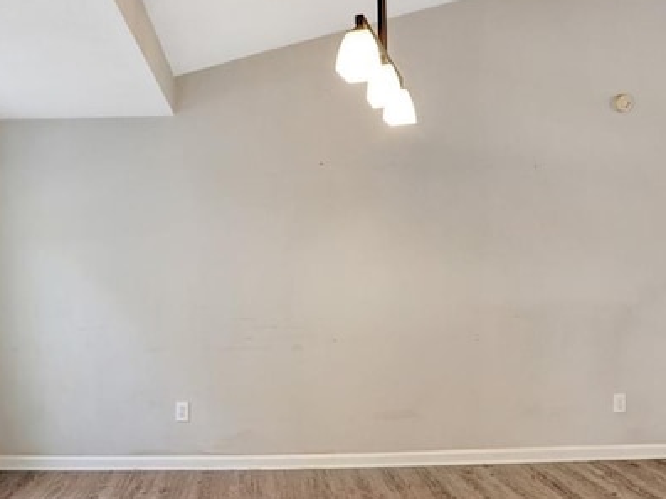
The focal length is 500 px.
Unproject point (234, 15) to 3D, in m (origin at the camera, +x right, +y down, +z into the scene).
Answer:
(-0.55, -1.28, 2.71)

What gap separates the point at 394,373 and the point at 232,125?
1978mm

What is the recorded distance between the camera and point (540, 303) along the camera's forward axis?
11.8ft

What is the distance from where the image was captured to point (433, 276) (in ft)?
11.4

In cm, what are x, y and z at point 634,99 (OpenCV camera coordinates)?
(201, -101, 374)

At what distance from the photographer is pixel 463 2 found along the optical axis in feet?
11.6

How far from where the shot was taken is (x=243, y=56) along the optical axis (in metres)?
3.25

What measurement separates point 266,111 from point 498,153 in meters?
1.59

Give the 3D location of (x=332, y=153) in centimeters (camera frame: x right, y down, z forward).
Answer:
(-3, -64, 337)

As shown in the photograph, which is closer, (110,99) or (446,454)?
(110,99)

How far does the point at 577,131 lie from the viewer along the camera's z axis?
367 centimetres

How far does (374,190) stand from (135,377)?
202cm

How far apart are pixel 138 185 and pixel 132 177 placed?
71 mm

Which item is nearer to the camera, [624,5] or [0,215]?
[0,215]

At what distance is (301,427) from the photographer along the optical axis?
3300 millimetres

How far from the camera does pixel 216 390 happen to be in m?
3.22

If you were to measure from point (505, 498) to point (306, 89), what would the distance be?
277 cm

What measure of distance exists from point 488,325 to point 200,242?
201 cm

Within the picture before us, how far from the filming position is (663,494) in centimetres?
315

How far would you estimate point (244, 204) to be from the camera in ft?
10.7
